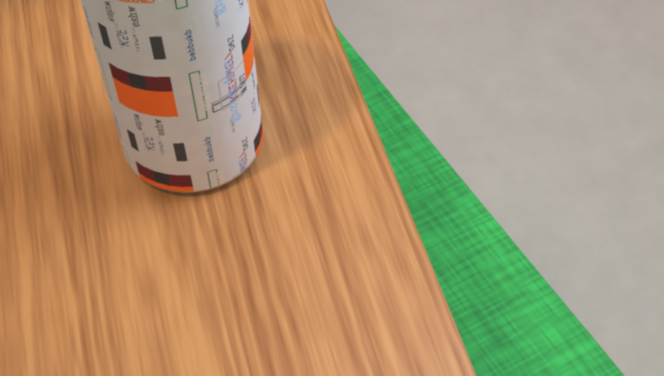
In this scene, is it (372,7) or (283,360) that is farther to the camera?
(372,7)

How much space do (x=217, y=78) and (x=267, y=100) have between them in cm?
8.9

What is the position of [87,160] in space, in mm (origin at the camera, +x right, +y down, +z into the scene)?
(-116, -13, 476)

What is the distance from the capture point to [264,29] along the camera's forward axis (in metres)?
0.530

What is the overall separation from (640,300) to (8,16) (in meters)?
1.184

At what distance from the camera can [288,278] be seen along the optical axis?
1.416ft

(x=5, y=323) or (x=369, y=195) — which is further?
(x=369, y=195)

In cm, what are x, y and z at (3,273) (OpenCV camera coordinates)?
(-14.3, 3.7, 43.7)

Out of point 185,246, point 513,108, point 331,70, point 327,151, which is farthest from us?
point 513,108

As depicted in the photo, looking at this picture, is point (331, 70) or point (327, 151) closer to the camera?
point (327, 151)

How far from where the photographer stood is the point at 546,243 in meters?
1.574

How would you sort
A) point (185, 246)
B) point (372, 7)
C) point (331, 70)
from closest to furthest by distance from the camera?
point (185, 246) → point (331, 70) → point (372, 7)

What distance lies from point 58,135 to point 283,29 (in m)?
0.129

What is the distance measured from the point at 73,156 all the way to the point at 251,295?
11.9 cm

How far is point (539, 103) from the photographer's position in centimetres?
176.1

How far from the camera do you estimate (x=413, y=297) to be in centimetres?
42.4

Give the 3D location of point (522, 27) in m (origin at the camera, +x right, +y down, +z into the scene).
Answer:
(0.357, -0.301, 1.883)

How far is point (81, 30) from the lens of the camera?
53.2cm

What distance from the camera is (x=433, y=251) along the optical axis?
26.18 inches

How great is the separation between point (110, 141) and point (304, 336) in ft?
0.474

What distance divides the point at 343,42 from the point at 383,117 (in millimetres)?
86

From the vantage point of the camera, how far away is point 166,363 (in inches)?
16.04

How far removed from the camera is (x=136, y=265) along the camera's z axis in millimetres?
438
